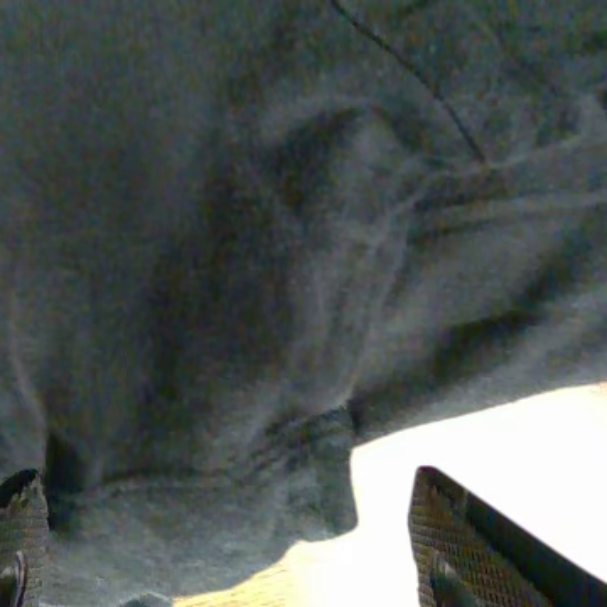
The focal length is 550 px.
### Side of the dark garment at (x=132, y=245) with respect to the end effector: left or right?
left

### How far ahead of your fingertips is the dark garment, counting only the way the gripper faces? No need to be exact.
1in

